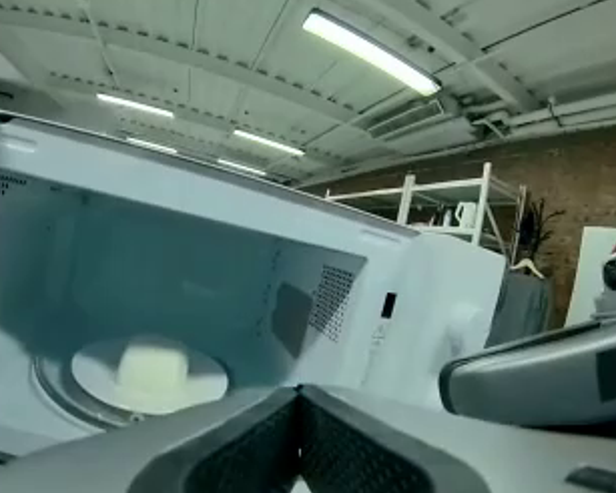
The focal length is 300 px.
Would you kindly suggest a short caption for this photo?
Gripper facing an open microwave
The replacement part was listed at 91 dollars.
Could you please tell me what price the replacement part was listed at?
91 dollars
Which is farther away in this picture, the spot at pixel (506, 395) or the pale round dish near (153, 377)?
The pale round dish near (153, 377).
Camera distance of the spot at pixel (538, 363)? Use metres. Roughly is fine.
~0.1 m.
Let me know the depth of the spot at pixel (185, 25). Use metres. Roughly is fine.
~2.6 m.
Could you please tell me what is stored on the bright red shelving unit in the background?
The shelving unit is white, not red.
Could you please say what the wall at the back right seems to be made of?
It seems to be made of brick.
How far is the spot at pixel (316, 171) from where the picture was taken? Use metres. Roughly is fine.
~5.1 m.
